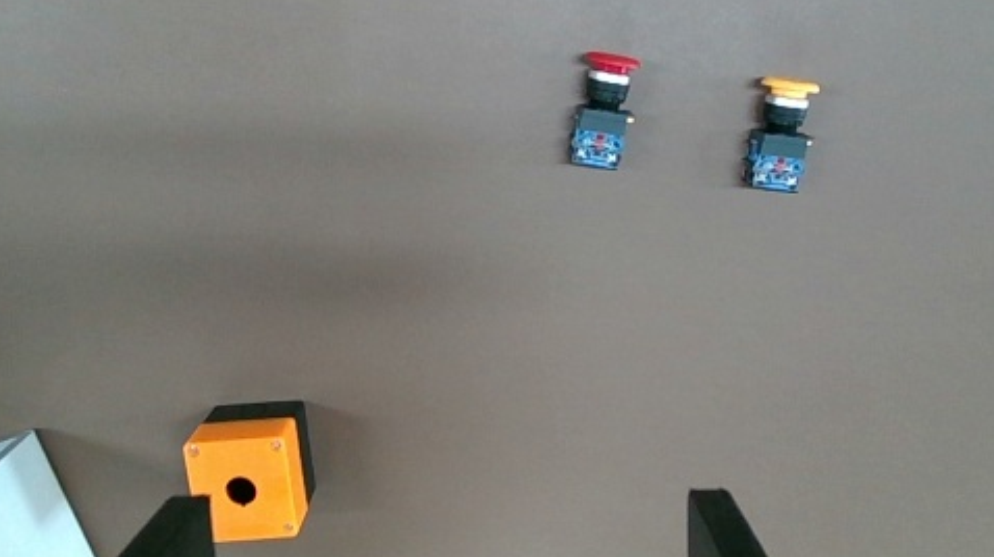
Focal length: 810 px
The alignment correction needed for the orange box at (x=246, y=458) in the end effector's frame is 165 mm left and 156 mm down.
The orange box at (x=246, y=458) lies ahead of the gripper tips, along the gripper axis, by 381 mm.
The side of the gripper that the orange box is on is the left.
